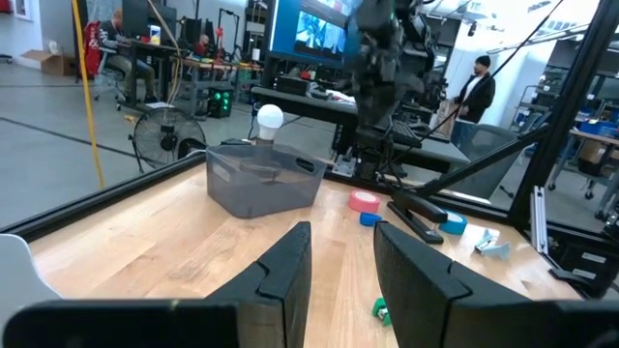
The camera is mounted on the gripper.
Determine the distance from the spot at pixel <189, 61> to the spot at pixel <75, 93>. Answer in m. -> About 2.16 meters, straight-line.
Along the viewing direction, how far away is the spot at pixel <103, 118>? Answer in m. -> 3.73 meters.
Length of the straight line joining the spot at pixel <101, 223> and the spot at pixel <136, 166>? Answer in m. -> I'd say 2.60 meters.
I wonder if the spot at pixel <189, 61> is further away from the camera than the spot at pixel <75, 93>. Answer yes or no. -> no
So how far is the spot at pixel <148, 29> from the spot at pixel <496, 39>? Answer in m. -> Estimated: 4.59 meters.
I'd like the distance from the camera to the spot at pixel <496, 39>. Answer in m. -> It's roughly 4.42 meters from the lens.
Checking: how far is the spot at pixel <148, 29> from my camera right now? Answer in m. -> The spot at pixel <148, 29> sits about 3.53 meters away.
